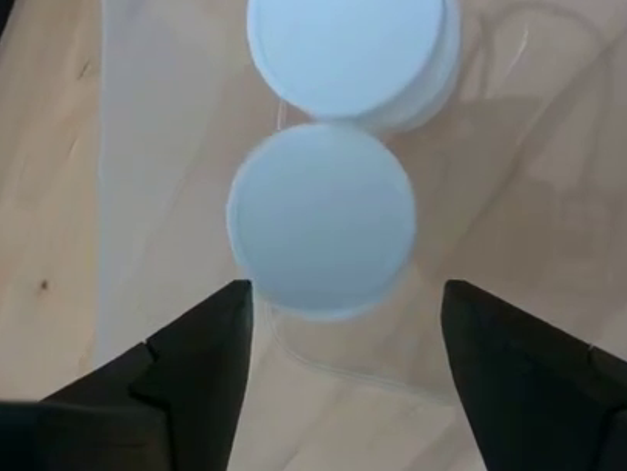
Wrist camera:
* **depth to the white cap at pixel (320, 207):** 4 inches
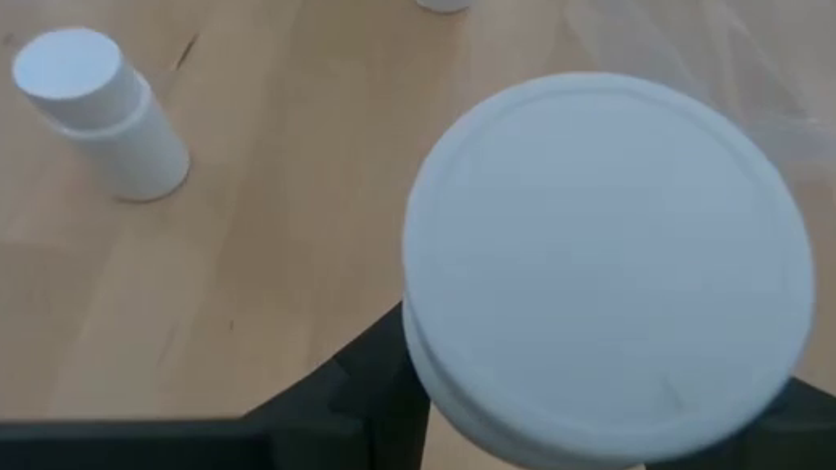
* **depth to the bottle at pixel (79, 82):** 7 inches
